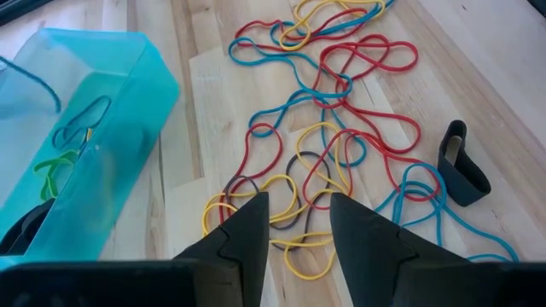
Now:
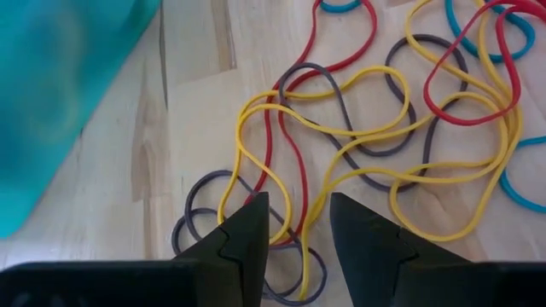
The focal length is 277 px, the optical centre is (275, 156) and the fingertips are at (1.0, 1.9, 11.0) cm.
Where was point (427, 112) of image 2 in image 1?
[305, 202]
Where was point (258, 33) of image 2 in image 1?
[216, 152]
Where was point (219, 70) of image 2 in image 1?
[194, 178]
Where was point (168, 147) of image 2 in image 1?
[166, 230]
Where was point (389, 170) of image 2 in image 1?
[282, 240]
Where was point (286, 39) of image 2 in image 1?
[232, 155]
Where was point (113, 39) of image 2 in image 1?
[131, 164]
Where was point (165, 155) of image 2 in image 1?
[164, 235]
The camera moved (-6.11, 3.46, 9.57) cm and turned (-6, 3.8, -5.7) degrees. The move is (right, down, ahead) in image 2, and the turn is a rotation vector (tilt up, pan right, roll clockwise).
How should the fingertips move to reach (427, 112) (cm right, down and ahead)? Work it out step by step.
Match in image 1: (305, 202)
Lens distortion: small
Without the rotation = (305, 202) rotated by (6, -3.8, 5.7) degrees = (283, 174)
Parallax in x = 283 − 427 = -144 px
Pixels from centre = 283 − 275 = 8 px
Depth = (focal length × move right − pixels from centre × move ahead) ÷ parallax = (277 × (-6.11) − 8 × 9.57) ÷ (-144) = (-1692.47 − 76.56) ÷ (-144) = -1769.03 ÷ (-144) = 12.3 cm
Right of the camera = (x − centre x) × depth ÷ focal length = (427 − 275) × 12.3 ÷ 277 = 6.7 cm
Down from the camera = (y − centre y) × depth ÷ focal length = (112 − 156) × 12.3 ÷ 277 = -2.0 cm
From the fingertips = (right, down, depth) − fingertips = (6.7, -2.0, 12.3) − (1.0, 1.9, 11.0) = (5.7, -3.9, 1.3) cm
Between the fingers? no
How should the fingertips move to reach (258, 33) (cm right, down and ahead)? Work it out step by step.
Match in image 1: (216, 152)
Lens distortion: small
Without the rotation = (216, 152) rotated by (6, -3.8, 5.7) degrees = (198, 116)
Parallax in y = 116 − 33 = 83 px
Pixels from centre = 116 − 156 = -40 px
Depth = (focal length × move down − pixels from centre × move ahead) ÷ parallax = (277 × 3.46 − (-40) × 9.57) ÷ 83 = (958.42 − (-382.8)) ÷ 83 = 1341.22 ÷ 83 = 16.2 cm
Right of the camera = (x − centre x) × depth ÷ focal length = (258 − 275) × 16.2 ÷ 277 = -1.0 cm
Down from the camera = (y − centre y) × depth ÷ focal length = (33 − 156) × 16.2 ÷ 277 = -7.2 cm
From the fingertips = (right, down, depth) − fingertips = (-1.0, -7.2, 16.2) − (1.0, 1.9, 11.0) = (-2.0, -9.1, 5.2) cm
Between the fingers? no
